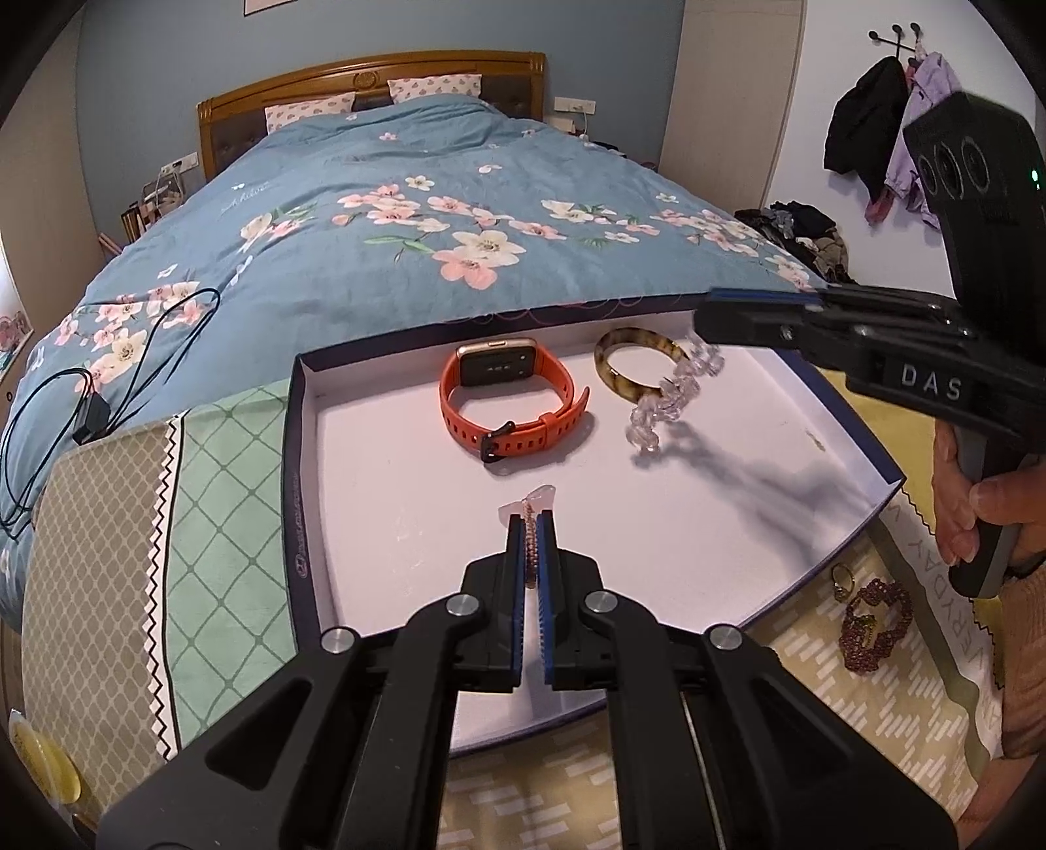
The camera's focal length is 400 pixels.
If a printed copy of the photo were rotated by 180 degrees twice, where would the shallow white-lined tray located at (x=760, y=485) be, left or right?
Answer:
Right.
Between the shallow white-lined tray located at (x=760, y=485) and the image centre, which has the larger pixel x-coordinate, the object or the centre?
Answer:
The object.
